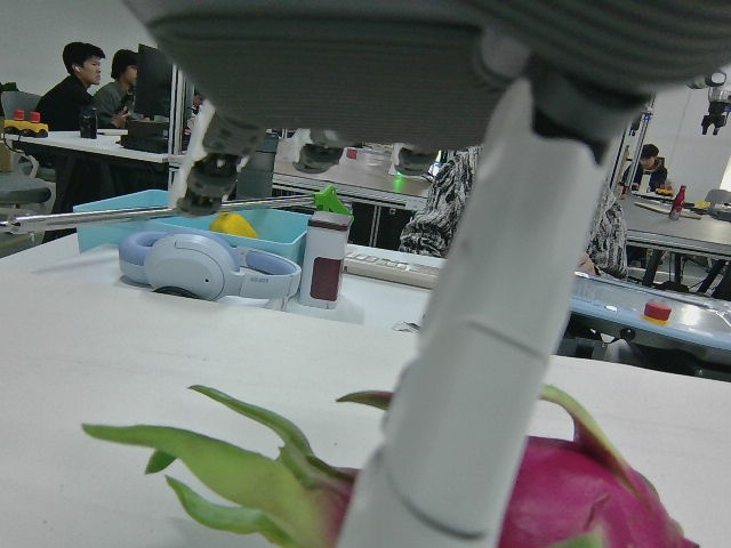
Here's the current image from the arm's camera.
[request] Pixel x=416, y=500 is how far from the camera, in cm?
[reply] approx. 6.7 cm
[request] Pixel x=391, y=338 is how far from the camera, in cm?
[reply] approx. 52.0 cm
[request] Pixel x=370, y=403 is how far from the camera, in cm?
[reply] approx. 20.3 cm
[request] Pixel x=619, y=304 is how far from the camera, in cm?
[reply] approx. 70.4 cm
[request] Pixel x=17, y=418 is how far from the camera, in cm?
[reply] approx. 31.9 cm
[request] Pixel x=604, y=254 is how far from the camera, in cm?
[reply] approx. 141.0 cm
